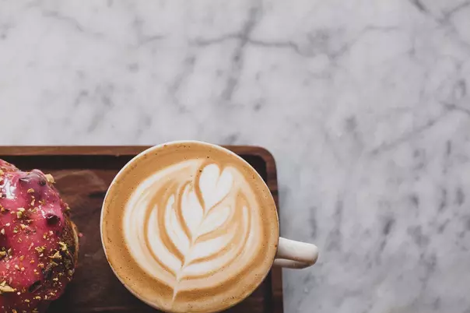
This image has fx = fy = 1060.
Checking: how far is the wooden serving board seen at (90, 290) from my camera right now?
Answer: 23.8 inches
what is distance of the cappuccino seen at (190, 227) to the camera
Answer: 21.7 inches
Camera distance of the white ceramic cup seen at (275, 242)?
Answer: 21.8 inches
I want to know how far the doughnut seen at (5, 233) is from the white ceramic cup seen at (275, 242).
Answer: 5.6 inches
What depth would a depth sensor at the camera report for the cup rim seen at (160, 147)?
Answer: 22.0 inches
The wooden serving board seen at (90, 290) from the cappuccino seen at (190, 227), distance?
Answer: 3.2 inches
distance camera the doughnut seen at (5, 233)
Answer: 22.2 inches
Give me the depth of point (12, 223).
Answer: 22.2 inches
